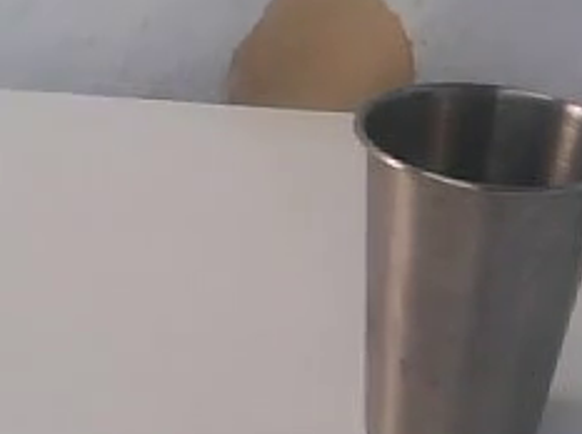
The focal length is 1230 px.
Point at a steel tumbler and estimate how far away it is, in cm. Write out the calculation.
Location: (483, 285)
Edges: (365, 247), (571, 317)
Apparent size = sqrt((571 - 365)^2 + (317 - 247)^2) = 218 px
Physical size ≈ 6.8 cm
Distance from the camera = focal length * physical size / apparent size = 1230 * 6.8 / 218 = 38.4 cm
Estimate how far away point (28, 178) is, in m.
0.61
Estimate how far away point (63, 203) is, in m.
0.59
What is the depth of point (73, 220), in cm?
57.4
